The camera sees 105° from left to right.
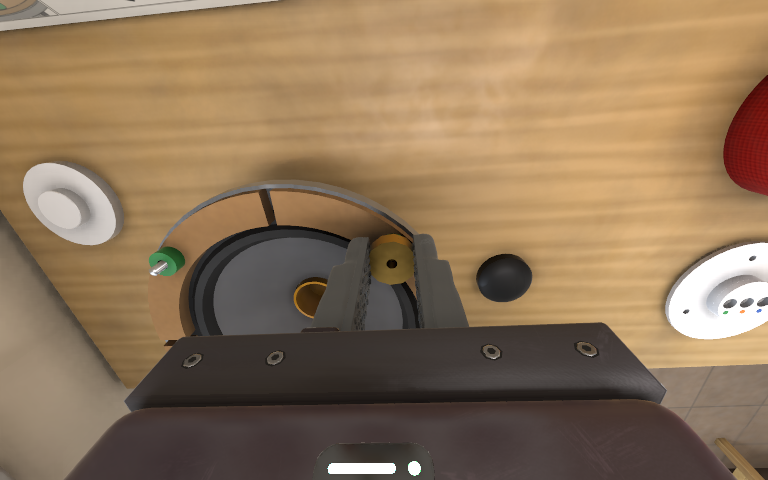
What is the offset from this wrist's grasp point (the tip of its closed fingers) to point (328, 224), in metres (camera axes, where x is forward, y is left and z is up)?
(0.004, 0.036, 0.015)

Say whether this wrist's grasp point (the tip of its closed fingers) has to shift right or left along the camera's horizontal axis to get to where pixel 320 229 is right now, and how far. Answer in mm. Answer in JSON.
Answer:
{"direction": "left", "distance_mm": 41}

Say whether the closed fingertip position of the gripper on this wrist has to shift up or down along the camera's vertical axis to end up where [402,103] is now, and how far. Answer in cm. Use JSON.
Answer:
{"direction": "up", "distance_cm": 11.4}

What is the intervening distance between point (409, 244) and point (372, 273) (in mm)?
25

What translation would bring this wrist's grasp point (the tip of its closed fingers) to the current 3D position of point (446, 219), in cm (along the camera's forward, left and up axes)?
(11.1, -5.4, 2.6)

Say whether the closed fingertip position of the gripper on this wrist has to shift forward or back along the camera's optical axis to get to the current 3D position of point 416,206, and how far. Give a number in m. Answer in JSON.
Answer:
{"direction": "forward", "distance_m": 0.107}

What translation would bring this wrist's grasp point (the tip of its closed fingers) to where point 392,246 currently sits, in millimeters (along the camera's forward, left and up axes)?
(-15, 0, 3)

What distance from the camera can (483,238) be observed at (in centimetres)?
28.2

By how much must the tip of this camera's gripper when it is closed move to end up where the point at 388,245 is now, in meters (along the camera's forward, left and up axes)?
(-0.016, 0.002, 0.004)

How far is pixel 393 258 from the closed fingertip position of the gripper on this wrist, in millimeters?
13

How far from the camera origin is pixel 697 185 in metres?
0.253

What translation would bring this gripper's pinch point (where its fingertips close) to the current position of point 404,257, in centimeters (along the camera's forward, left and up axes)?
(-1.3, -0.6, -0.3)

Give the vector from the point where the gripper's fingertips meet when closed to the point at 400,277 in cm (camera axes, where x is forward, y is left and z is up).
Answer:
(-0.8, -0.4, -1.3)

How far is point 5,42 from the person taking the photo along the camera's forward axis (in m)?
0.225

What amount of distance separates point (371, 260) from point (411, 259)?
0.81 inches

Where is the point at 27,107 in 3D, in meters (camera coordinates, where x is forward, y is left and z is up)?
(0.245, 0.296, 0.110)

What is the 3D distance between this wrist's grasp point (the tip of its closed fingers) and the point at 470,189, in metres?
0.132

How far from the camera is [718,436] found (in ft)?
5.370

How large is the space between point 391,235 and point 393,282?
0.025m

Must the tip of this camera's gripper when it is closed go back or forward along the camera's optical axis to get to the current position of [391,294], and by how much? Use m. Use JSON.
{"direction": "forward", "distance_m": 0.045}
